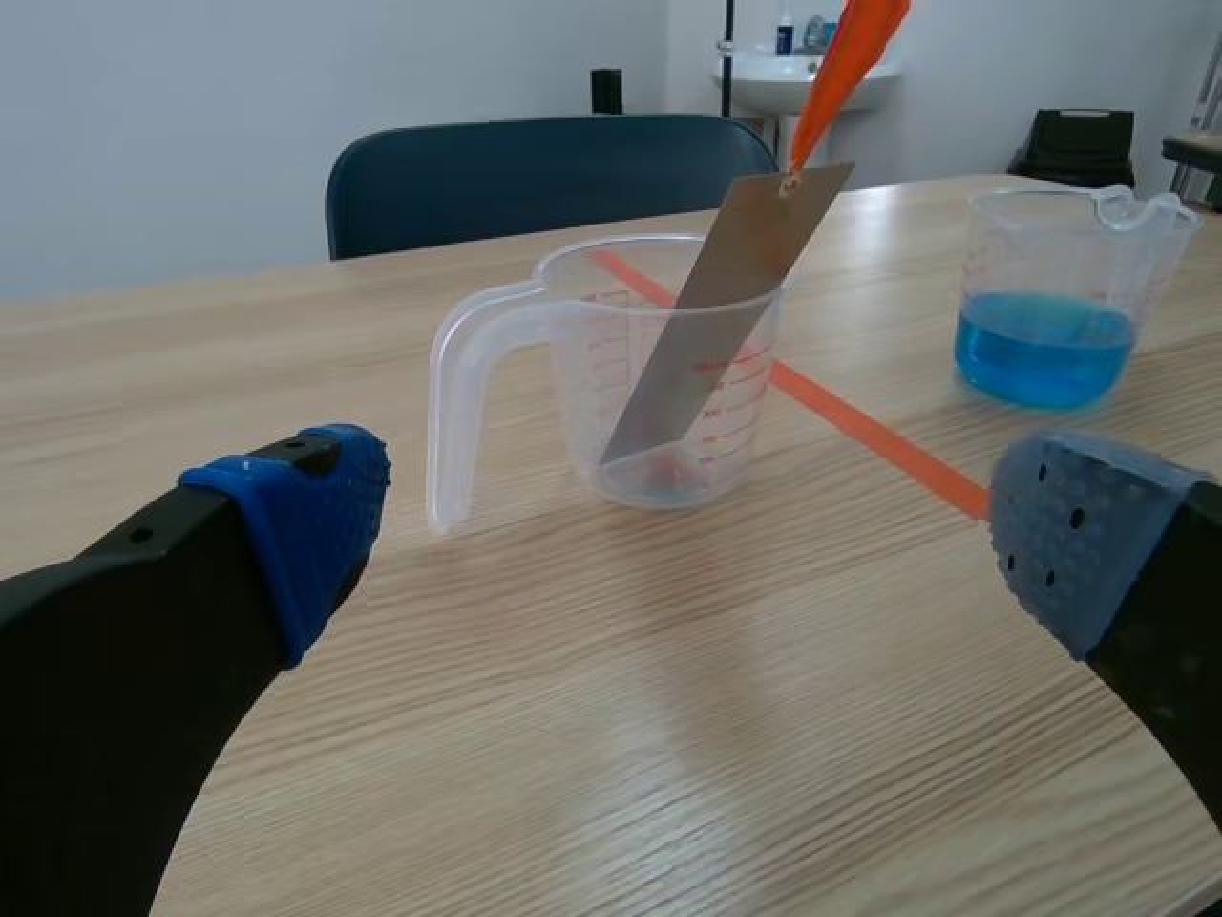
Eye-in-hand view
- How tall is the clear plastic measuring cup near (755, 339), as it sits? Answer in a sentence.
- Its top is 87 mm up.
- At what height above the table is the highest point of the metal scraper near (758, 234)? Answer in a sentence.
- Its top is 126 mm up.
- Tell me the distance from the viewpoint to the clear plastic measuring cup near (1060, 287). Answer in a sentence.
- It's about 330 mm away.
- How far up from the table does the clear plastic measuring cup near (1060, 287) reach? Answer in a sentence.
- It's 86 mm tall.
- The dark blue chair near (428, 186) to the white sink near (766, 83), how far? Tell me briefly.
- Roughly 1781 mm in a straight line.
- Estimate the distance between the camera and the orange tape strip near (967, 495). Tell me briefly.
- Depth: 300 mm.
